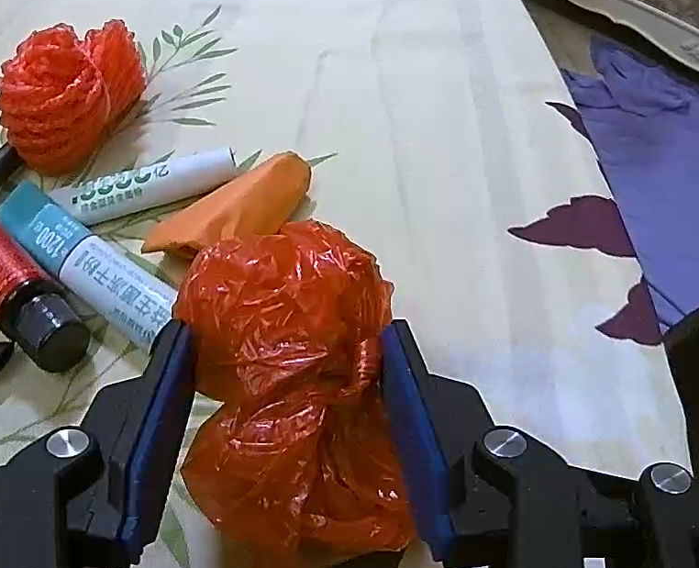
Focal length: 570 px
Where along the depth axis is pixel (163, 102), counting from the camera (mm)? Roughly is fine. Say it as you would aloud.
two hundred thirty-three millimetres
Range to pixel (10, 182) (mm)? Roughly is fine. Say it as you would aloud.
two hundred millimetres
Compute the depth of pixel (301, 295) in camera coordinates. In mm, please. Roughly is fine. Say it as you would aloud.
one hundred thirteen millimetres
